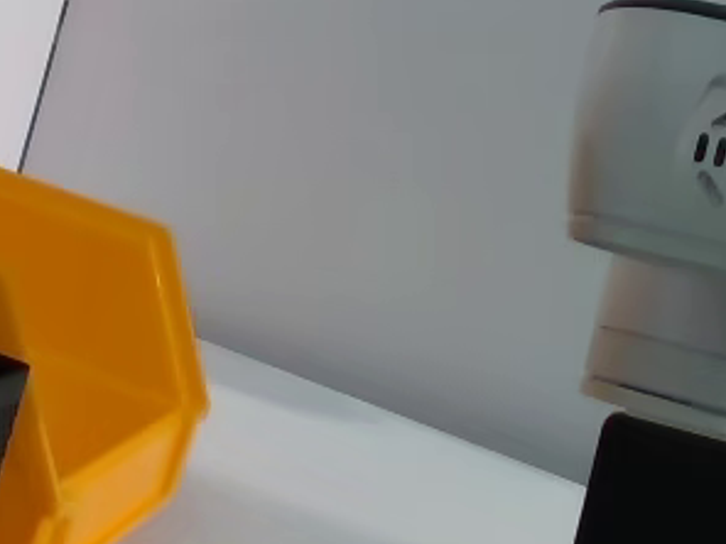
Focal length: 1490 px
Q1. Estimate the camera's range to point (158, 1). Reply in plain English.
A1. Approximately 89.6 cm.

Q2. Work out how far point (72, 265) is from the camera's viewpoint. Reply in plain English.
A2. Looks like 54.9 cm.

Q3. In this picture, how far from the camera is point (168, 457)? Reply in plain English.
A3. It's 53.8 cm away.

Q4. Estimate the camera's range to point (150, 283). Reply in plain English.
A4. 54.5 cm or so.

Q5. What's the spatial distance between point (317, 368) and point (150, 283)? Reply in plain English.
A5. I get 36.3 cm.

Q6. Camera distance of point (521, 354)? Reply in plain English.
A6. 87.6 cm or so.

